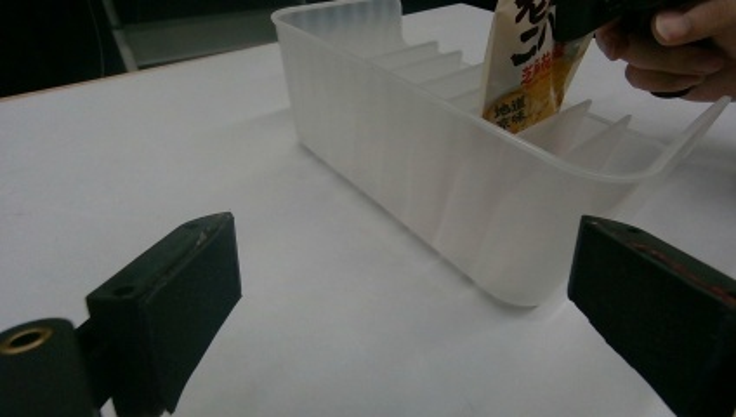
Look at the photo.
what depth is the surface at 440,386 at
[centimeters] 16.3 cm
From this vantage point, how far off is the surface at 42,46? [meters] 1.313 m
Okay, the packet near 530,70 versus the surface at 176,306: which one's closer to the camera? the surface at 176,306
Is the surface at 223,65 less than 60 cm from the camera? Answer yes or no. yes
